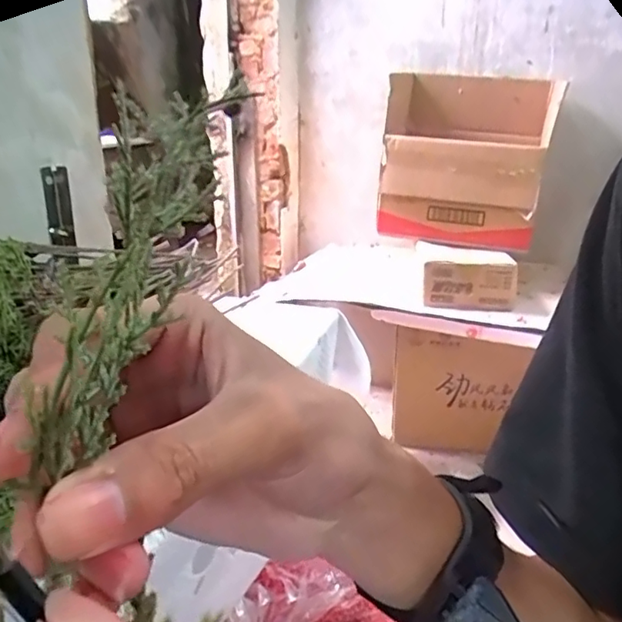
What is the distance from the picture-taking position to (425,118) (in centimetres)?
163.7

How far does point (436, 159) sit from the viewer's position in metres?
1.457

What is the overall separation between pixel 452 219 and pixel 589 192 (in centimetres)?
43.4

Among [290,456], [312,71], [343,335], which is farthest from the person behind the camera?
[312,71]

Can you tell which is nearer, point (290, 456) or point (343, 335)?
point (290, 456)

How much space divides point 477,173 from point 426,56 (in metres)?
0.410

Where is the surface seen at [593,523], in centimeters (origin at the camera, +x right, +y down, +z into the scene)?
(14.5, 10.9, 29.6)

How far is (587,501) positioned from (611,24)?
1.549 m

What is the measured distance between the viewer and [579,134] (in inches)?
59.29

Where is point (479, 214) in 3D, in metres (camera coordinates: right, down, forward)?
(0.426, -0.244, 1.454)

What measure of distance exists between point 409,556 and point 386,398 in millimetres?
1767

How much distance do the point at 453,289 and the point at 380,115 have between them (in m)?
0.696

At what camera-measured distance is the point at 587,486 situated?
0.294 metres

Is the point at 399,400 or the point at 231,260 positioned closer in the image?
the point at 399,400

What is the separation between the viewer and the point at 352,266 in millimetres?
1808

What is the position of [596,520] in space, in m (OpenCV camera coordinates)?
(0.146, 0.107, 0.293)

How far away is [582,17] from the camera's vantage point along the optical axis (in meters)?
1.457

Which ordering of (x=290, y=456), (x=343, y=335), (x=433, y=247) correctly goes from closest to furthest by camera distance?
1. (x=290, y=456)
2. (x=343, y=335)
3. (x=433, y=247)

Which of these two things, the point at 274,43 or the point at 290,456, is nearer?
the point at 290,456

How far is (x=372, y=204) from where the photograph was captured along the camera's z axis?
6.022ft

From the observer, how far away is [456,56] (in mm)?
1596

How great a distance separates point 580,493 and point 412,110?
149.9 centimetres

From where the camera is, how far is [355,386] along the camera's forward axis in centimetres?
94.2
